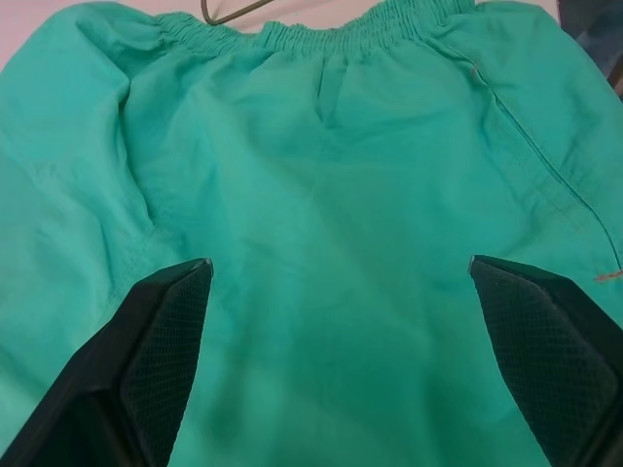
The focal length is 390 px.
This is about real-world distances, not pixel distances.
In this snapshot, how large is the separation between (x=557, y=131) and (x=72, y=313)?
24.6 cm

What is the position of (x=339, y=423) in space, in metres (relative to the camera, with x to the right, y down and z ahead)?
(0.010, 0.070, 0.141)

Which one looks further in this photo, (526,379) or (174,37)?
(174,37)

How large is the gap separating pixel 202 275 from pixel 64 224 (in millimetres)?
146

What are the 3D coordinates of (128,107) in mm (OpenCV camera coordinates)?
(-111, -78, 232)

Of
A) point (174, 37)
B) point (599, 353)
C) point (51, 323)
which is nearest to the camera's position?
point (599, 353)

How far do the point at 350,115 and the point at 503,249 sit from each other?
104 mm

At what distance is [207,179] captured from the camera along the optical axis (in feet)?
0.678

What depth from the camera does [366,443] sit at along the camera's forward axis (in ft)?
0.444

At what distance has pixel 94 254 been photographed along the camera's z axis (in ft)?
0.622

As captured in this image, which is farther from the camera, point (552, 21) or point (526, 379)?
point (552, 21)

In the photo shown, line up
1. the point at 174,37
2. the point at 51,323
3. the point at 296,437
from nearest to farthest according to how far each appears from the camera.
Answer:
the point at 296,437
the point at 51,323
the point at 174,37

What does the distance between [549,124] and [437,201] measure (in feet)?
0.214

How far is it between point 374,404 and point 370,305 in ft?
0.123

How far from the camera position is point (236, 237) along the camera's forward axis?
18.7 cm

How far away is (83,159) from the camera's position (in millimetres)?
213

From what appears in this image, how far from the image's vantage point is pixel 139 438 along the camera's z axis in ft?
0.206

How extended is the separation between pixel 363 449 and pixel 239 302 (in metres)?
0.078

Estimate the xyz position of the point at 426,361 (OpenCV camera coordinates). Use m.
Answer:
(0.043, 0.047, 0.144)

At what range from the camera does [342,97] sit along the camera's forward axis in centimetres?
21.6

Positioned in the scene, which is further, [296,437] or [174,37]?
[174,37]

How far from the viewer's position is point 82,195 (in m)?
0.203

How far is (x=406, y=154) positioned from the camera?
0.632ft
